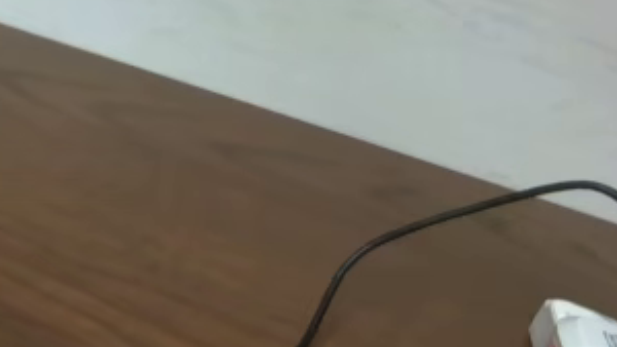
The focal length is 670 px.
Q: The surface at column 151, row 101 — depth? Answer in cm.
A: 56.6
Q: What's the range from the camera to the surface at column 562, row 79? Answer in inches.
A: 22.9
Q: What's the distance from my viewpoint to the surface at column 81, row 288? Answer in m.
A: 0.345
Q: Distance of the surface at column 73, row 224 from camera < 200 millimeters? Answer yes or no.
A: no
